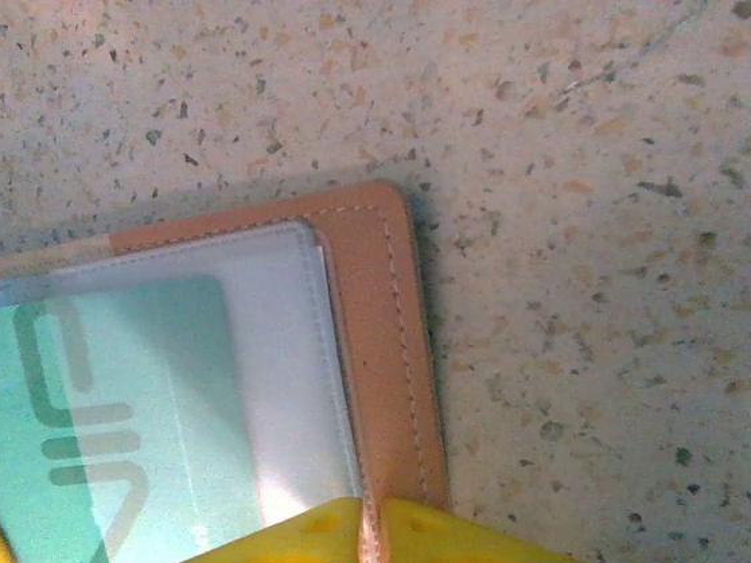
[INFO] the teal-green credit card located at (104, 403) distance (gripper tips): 5.6 centimeters
